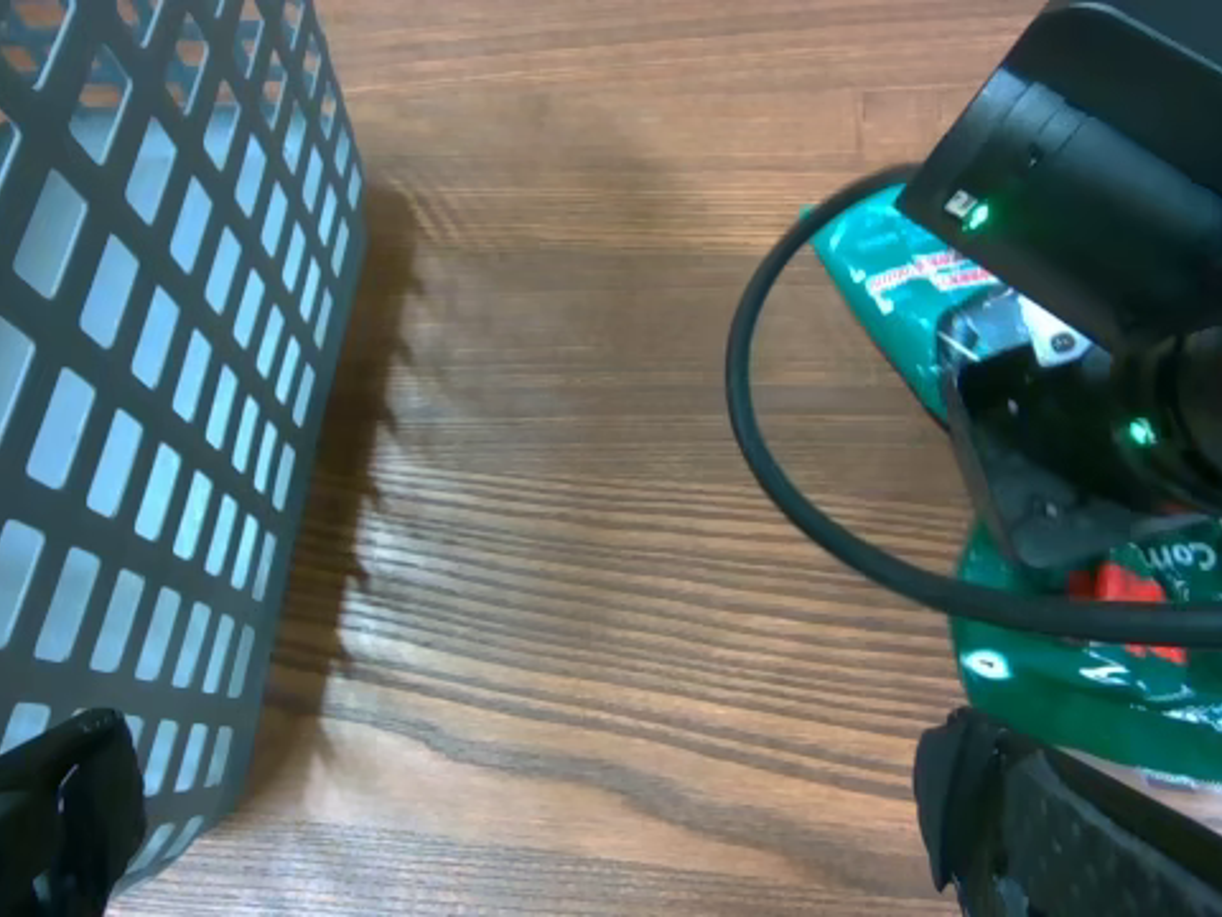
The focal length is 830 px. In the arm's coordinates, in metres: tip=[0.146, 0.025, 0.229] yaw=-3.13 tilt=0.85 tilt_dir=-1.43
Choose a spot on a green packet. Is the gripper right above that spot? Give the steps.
Green packet: pixel (1192, 714)
Going straight down, the gripper lands at: (624, 782)
Error right in the image ≈ 0.200 m
Error up in the image ≈ 0.024 m
Image right, in the arm's axes = (cos(yaw), sin(yaw)) = (cos(-3.13), sin(-3.13)) = (-1.000, -0.012)
Image up, in the arm's axes = (-sin(yaw), cos(yaw)) = (0.012, -1.000)
Move = error right × image right + error up × image up = 0.200 × (-1.000, -0.012) + 0.024 × (0.012, -1.000) = (-0.200, -0.026) m
Goal = tip + move = (0.146, 0.025) + (-0.200, -0.026) = (-0.054, -0.001) m
Distance to move = √((-0.200)² + (-0.026)²) = 0.202 m
Lined up (within 0.02 m)? 0.202 ≥ 0.02, so no
